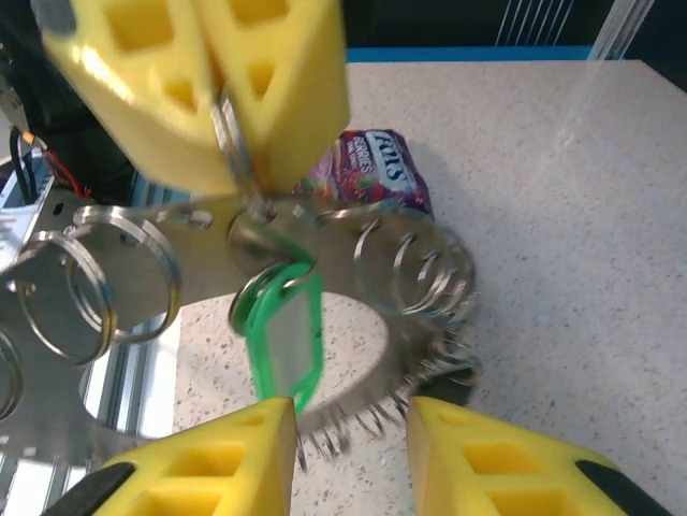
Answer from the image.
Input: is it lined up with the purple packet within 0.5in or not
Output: No
